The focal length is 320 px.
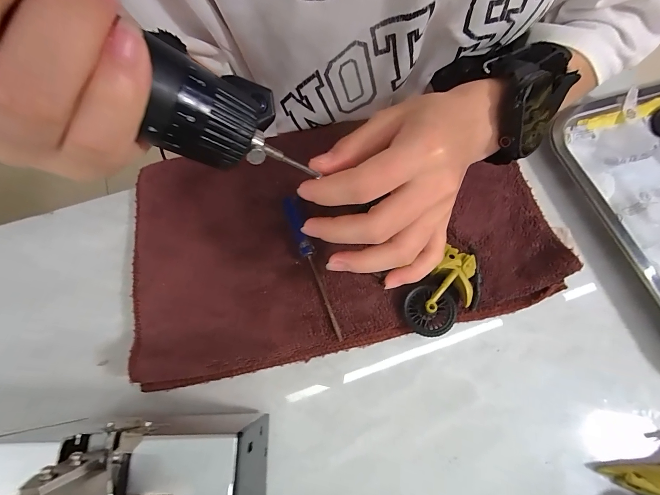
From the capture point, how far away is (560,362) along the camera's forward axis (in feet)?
0.810

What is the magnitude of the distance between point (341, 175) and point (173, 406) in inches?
7.89

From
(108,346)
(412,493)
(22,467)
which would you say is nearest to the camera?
(22,467)

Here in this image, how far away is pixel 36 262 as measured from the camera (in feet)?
0.886

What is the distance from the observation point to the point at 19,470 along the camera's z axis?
15.7 centimetres

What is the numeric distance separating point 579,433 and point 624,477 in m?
0.029

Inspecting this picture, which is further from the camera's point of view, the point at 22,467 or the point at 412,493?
the point at 412,493

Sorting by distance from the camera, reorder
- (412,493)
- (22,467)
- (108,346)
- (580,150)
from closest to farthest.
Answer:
(22,467), (412,493), (108,346), (580,150)

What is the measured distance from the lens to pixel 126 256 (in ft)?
0.897

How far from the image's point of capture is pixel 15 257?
10.71 inches

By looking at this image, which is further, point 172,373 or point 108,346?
point 108,346

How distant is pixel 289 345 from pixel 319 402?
4.7 cm

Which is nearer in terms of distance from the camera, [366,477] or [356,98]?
[366,477]

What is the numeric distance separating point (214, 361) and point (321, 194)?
0.473 feet

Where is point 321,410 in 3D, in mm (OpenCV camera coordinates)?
(-6, 118, 232)

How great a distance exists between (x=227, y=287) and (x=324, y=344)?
88mm

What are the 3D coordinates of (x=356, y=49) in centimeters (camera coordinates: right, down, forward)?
(1.9, -14.0, 22.7)

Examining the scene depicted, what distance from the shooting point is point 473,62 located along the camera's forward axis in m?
0.249

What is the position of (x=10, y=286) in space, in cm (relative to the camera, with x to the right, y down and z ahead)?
(-26.2, 3.2, 26.4)

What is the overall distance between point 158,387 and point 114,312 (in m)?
0.073

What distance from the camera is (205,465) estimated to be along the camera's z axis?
151 mm

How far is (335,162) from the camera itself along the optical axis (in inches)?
6.81

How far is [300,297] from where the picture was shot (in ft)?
0.815
